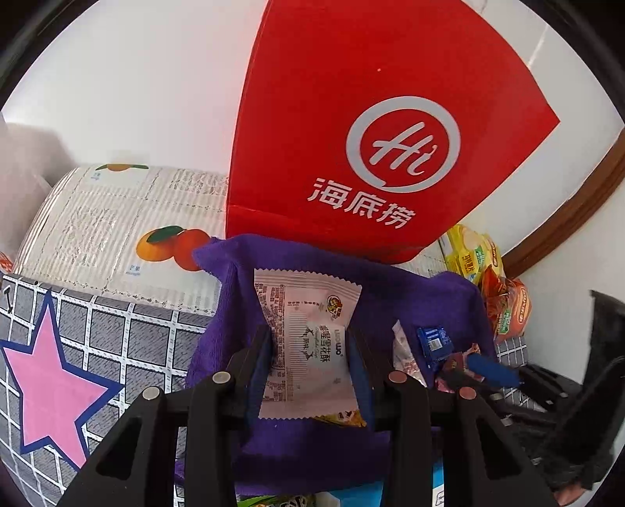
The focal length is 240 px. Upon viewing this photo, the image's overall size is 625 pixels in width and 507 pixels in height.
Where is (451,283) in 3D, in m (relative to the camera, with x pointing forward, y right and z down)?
(0.277, 0.190, 0.017)

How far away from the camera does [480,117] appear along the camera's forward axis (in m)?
0.104

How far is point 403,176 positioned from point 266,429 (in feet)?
0.740

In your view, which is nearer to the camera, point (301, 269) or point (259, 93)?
point (259, 93)

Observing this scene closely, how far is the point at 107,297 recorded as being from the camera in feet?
0.525

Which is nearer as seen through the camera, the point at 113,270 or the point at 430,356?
the point at 113,270

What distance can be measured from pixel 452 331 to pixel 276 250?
0.244 meters

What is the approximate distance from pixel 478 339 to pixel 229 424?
325mm

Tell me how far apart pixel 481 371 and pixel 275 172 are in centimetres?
23.8

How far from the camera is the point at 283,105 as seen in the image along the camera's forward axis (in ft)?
0.384

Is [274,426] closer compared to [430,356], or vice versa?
[274,426]

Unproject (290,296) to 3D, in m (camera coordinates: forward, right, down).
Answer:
(0.113, -0.009, 0.012)

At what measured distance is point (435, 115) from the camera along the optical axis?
0.111 m

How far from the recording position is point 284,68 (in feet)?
0.310

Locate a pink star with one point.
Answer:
(50, 386)

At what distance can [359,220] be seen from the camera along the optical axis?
211mm

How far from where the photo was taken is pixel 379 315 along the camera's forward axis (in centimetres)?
24.6

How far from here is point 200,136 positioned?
0.232 m

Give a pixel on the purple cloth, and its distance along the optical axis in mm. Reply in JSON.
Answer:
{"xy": [410, 296], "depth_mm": 260}
